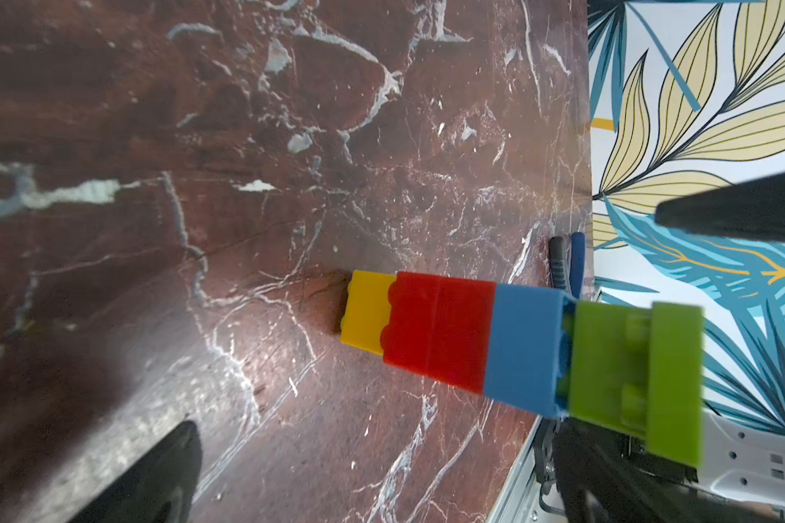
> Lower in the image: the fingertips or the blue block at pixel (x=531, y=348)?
The fingertips.
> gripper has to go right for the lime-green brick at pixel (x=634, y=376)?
Yes.
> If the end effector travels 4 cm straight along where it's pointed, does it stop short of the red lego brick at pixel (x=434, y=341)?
No.
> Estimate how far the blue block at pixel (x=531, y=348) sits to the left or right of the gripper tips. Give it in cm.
Right by 4.2 cm.
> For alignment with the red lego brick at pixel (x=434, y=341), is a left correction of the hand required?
No.
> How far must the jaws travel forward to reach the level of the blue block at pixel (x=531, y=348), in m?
About 0.013 m.
